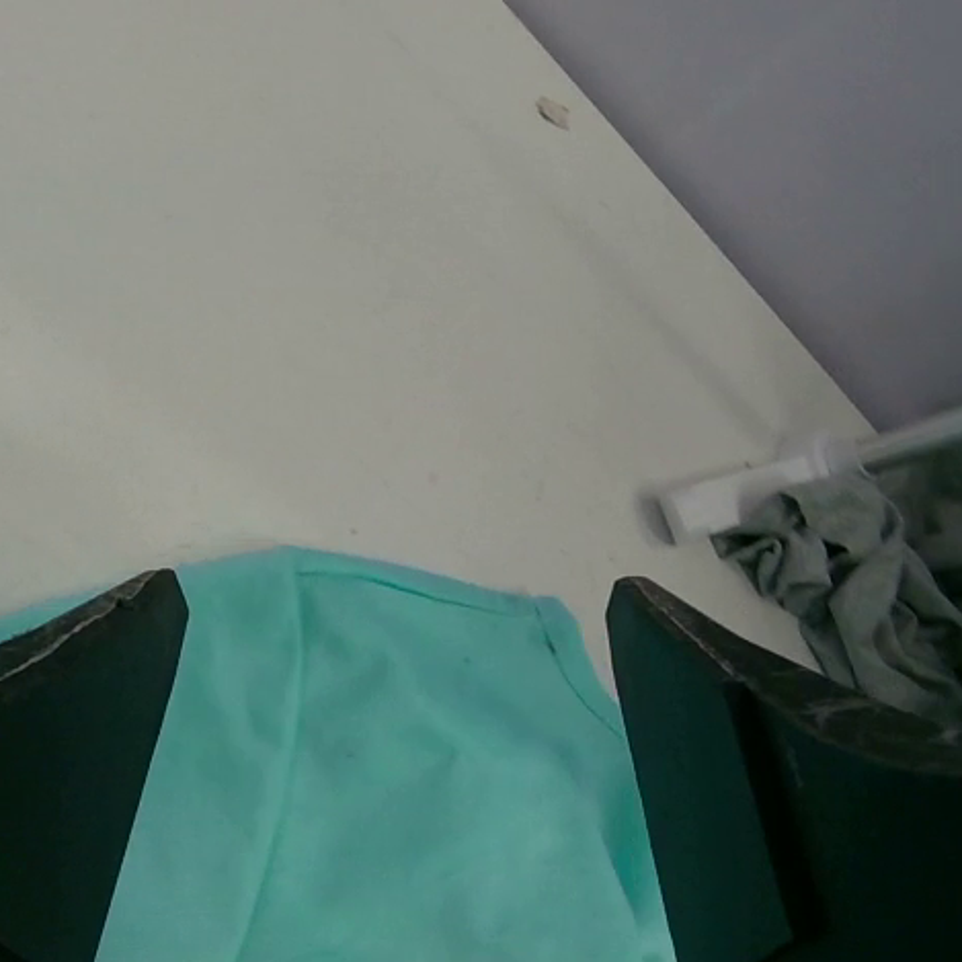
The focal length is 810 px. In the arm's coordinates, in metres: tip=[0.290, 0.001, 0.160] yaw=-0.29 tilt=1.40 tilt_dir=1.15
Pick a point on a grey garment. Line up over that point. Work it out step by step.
Grey garment: pixel (821, 548)
Spot straight below the gripper: (133, 720)
Offset right in the picture ~ 0.356 m
Offset up in the picture ~ 0.132 m
Picture right, in the arm's axes = (cos(yaw), sin(yaw)) = (cos(-0.29), sin(-0.29)) = (0.958, -0.286)
Picture up, in the arm's axes = (-sin(yaw), cos(yaw)) = (0.286, 0.958)
Move = offset right * picture right + offset up * picture up = 0.356 * (0.958, -0.286) + 0.132 * (0.286, 0.958) = (0.379, 0.025) m
New position = tip + move = (0.290, 0.001) + (0.379, 0.025) = (0.669, 0.026) m
Length of the move = sqrt(0.379**2 + 0.025**2) = 0.380 m
Already lined up (within 0.02 m)? 0.380 >= 0.02, so no
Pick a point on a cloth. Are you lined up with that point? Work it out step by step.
Cloth: pixel (388, 798)
Spot straight below the gripper: (133, 720)
Offset right in the picture ~ 0.097 m
Offset up in the picture ~ -0.017 m
Picture right, in the arm's axes = (cos(yaw), sin(yaw)) = (cos(-0.29), sin(-0.29)) = (0.958, -0.286)
Picture up, in the arm's axes = (-sin(yaw), cos(yaw)) = (0.286, 0.958)
Move = offset right * picture right + offset up * picture up = 0.097 * (0.958, -0.286) + (-0.017) * (0.286, 0.958) = (0.088, -0.044) m
New position = tip + move = (0.290, 0.001) + (0.088, -0.044) = (0.378, -0.043) m
Length of the move = sqrt(0.088**2 + (-0.044)**2) = 0.098 m
Lined up (within 0.02 m)? 0.098 >= 0.02, so no
